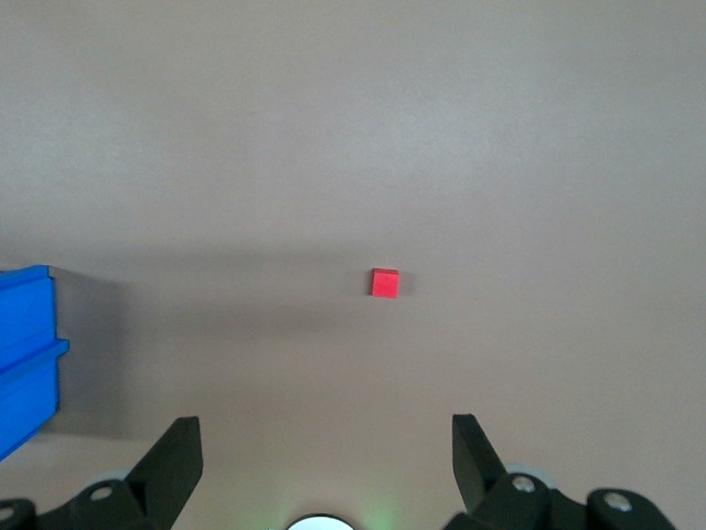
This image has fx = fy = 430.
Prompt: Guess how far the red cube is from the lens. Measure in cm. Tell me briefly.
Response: Somewhere near 60.2 cm.

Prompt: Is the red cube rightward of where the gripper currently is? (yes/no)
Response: Yes.

